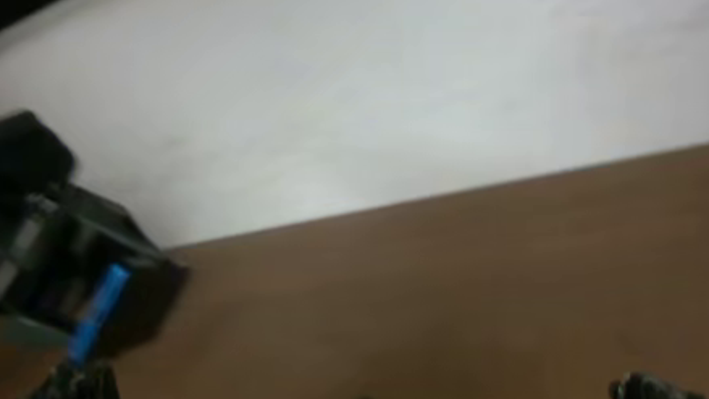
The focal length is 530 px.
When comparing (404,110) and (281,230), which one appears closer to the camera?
(404,110)

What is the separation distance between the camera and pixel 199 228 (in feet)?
2.80

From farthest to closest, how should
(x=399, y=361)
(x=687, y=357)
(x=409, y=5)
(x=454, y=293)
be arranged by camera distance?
1. (x=409, y=5)
2. (x=454, y=293)
3. (x=399, y=361)
4. (x=687, y=357)

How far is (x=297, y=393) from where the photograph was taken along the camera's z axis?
1.590 feet

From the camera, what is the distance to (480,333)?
455mm

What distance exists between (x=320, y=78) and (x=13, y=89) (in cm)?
49.2

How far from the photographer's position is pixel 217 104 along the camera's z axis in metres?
0.70

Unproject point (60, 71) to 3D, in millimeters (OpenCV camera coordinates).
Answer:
(-413, -180, 749)

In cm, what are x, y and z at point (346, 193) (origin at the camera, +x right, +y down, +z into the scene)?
(-1.0, -0.9, 72.8)

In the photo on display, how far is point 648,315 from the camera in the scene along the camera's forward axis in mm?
399

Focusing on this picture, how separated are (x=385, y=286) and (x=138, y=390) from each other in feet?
0.98

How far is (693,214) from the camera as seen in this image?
470 mm

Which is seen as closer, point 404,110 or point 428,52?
point 428,52

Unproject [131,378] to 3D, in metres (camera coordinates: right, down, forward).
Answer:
(-0.257, 0.207, 0.612)

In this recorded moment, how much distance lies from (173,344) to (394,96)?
400 millimetres

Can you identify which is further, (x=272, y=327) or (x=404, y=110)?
(x=404, y=110)

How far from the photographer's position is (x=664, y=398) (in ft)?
0.26

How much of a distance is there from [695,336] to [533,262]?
15.8 centimetres

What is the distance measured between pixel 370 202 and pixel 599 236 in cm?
31.6

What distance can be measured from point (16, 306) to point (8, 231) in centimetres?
5.7

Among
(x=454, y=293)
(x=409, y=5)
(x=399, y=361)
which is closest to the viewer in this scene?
(x=399, y=361)

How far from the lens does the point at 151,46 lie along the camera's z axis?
68.0 cm

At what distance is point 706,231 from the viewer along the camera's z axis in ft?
1.46
